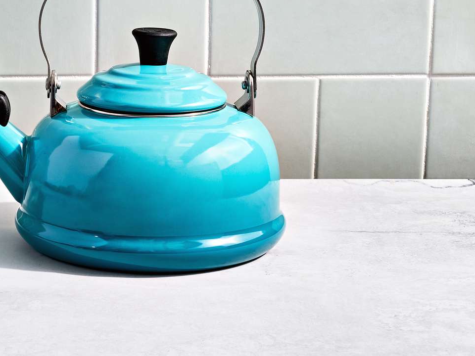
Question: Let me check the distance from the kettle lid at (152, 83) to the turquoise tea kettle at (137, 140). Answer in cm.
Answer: About 5.4 centimeters apart.

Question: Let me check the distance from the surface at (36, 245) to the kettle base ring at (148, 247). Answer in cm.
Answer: About 9.2 centimeters apart.

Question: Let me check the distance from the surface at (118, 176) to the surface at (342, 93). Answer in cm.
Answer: About 35.7 centimeters apart.

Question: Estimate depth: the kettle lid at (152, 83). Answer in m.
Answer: 0.818 meters or so.

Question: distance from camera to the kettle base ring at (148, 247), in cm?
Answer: Its depth is about 78.4 centimeters.

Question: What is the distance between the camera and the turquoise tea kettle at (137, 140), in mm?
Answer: The turquoise tea kettle at (137, 140) sits about 785 millimeters away.

